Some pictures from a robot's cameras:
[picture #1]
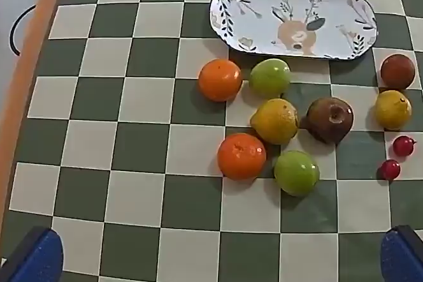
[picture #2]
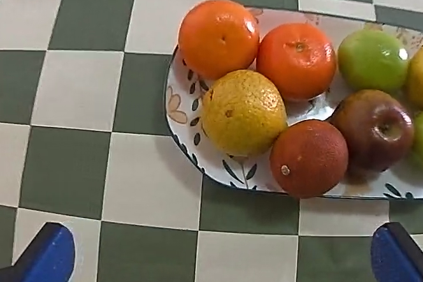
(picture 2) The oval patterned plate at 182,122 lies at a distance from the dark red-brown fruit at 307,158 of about 10.3 cm.
